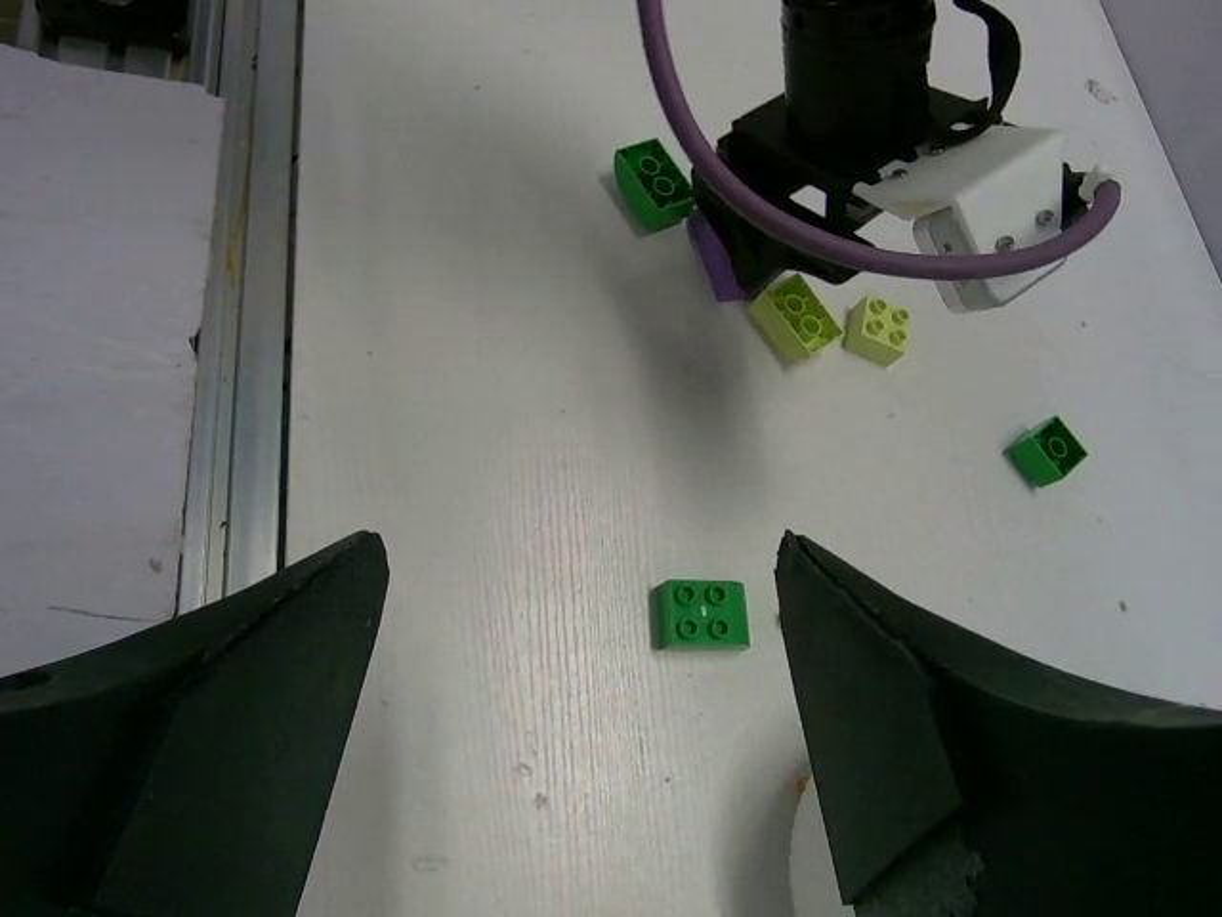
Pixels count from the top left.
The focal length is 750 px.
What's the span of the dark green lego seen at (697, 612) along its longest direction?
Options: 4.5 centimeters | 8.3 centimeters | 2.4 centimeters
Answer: 4.5 centimeters
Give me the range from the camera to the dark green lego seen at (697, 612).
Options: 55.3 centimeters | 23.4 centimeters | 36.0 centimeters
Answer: 36.0 centimeters
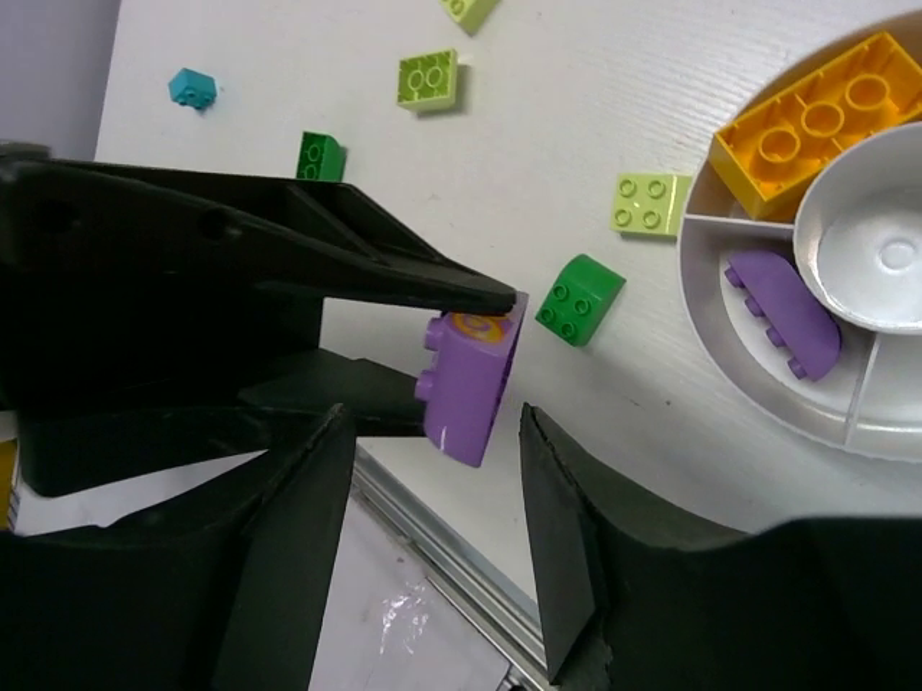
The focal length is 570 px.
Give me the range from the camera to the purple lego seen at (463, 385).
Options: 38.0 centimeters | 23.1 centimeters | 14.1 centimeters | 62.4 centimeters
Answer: 14.1 centimeters
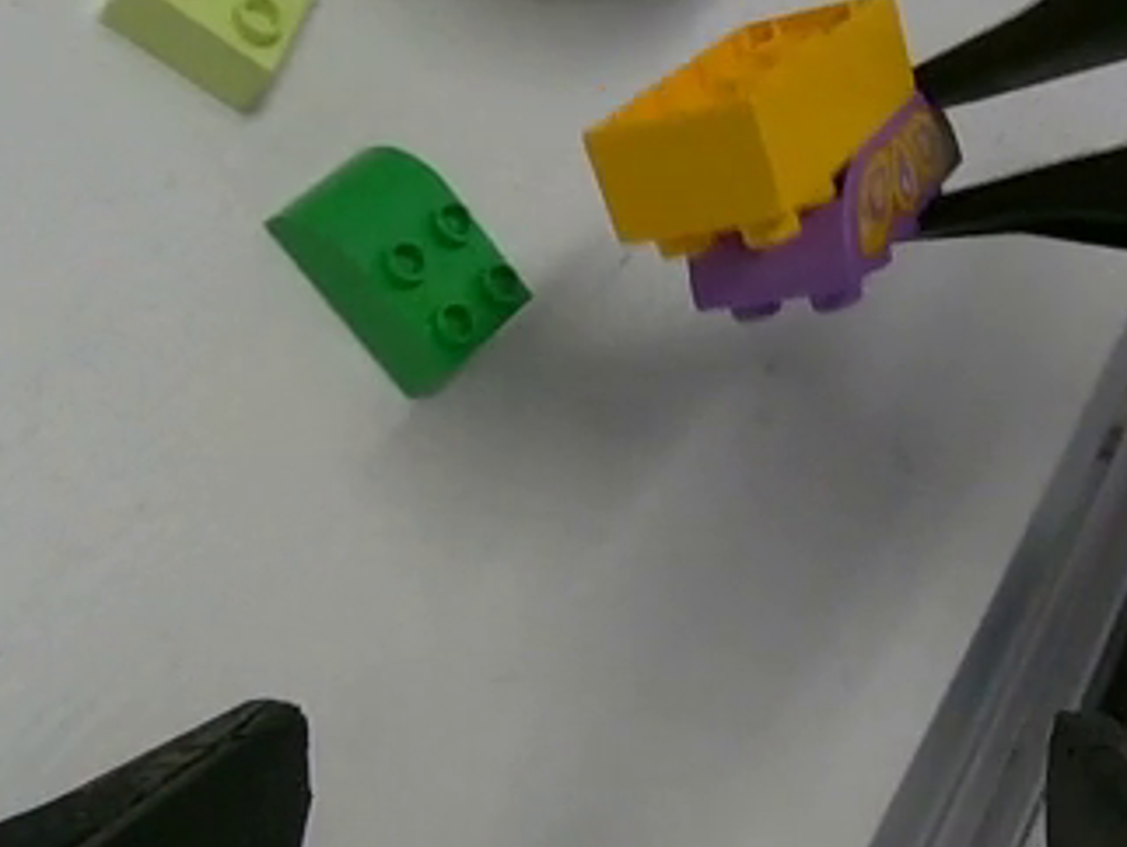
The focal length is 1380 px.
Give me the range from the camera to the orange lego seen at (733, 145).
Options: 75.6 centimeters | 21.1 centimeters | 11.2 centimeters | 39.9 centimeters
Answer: 21.1 centimeters
